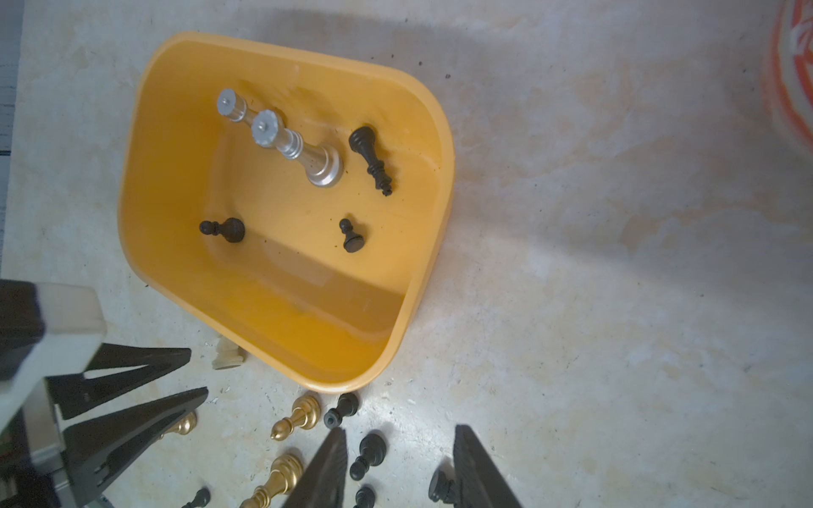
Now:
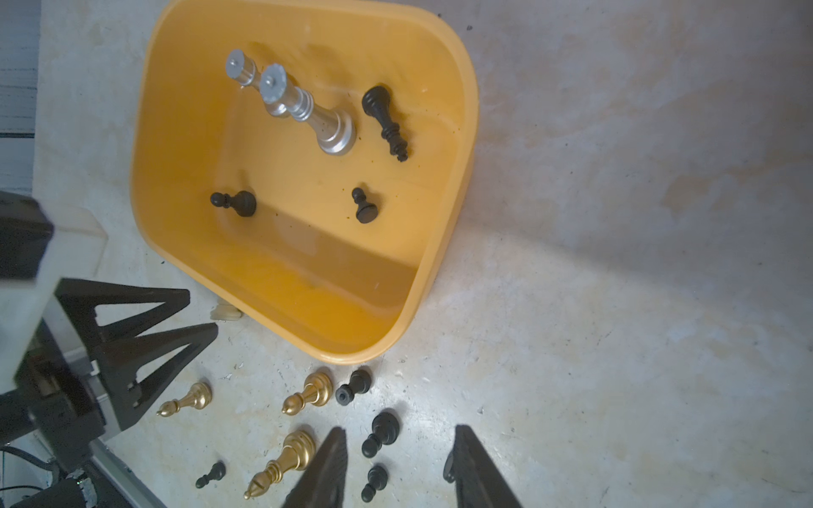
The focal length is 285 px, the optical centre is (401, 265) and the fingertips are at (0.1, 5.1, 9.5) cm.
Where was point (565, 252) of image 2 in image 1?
[537, 282]
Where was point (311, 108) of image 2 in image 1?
[300, 147]
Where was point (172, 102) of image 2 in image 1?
[163, 135]
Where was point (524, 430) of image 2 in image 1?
[503, 448]
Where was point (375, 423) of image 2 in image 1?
[362, 445]
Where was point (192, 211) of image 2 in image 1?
[179, 237]
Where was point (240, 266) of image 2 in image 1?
[227, 293]
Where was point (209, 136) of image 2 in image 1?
[198, 166]
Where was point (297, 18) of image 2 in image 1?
[287, 67]
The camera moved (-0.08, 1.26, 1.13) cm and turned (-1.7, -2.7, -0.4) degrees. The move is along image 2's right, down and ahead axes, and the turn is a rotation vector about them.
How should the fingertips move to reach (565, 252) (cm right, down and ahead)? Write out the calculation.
Same point in image 1: (537, 282)
Lens distortion: small, but non-square pixels can throw off triangulation
Depth by eye: about 16.4 cm
Right of the camera = (x - centre x) * depth / focal length = (565 - 401) * 16.4 / 285 = 9.4 cm
Down from the camera = (y - centre y) * depth / focal length = (252 - 265) * 16.4 / 285 = -0.7 cm
Offset = (right, down, depth) - fingertips = (9.4, -0.7, 16.4) - (0.1, 5.1, 9.5) = (9.3, -5.8, 6.9) cm
Would the fingertips close on that exact spot? no
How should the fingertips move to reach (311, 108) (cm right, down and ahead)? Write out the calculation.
Same point in image 1: (300, 147)
Lens distortion: small
With the camera's turn undone = (300, 147) rotated by (1.7, 2.7, 0.4) degrees = (315, 138)
Shift in y = 138 - 108 = 30 px
Pixels from centre = 138 - 265 = -127 px
Depth = (focal length * move down - pixels from centre * move ahead) / shift = (285 * 1.26 - (-127) * 1.13) / 30 = (359.1 - (-143.51)) / 30 = 502.61 / 30 = 16.8 cm
Right of the camera: about -5.4 cm
Down from the camera: about -8.7 cm
Offset = (right, down, depth) - fingertips = (-5.4, -8.7, 16.8) - (0.1, 5.1, 9.5) = (-5.5, -13.8, 7.3) cm
Would the fingertips close on that exact spot? no
